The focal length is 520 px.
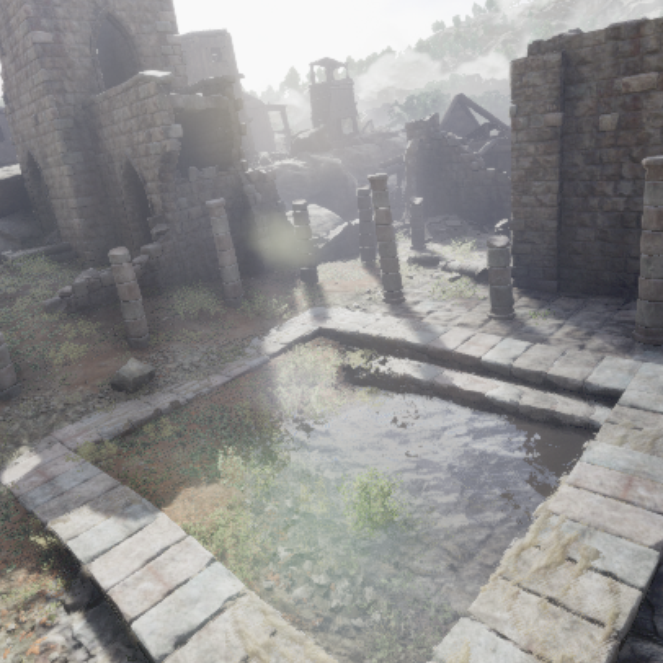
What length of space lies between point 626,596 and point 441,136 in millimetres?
24641

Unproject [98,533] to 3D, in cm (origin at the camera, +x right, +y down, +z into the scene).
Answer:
(-334, 286, 737)

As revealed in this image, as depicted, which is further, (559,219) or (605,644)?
(559,219)

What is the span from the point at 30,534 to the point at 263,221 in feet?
44.4

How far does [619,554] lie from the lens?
6.30m

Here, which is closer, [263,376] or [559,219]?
[263,376]

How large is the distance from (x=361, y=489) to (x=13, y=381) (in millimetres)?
8583

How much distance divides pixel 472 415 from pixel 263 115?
47.3 meters

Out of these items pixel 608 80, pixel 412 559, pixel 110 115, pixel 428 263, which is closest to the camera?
pixel 412 559

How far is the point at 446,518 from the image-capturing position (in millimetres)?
7960

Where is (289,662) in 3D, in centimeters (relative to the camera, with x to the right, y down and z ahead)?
(-44, 329, 540)

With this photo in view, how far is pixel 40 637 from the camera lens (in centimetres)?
620

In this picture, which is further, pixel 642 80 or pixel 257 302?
pixel 257 302

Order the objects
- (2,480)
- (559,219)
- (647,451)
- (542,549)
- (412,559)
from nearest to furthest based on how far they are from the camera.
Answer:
(542,549) < (412,559) < (647,451) < (2,480) < (559,219)

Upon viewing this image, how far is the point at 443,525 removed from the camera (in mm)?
7839

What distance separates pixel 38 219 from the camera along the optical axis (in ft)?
75.6

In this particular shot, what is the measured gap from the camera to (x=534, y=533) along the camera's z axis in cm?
673

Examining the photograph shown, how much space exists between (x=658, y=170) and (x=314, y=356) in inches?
317

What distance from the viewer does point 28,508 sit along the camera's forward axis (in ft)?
27.1

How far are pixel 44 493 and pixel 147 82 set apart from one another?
12157 mm

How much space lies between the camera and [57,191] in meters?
20.2

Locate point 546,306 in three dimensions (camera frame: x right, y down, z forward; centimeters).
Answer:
(587, -76, 1498)

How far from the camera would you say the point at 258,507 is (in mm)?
8459
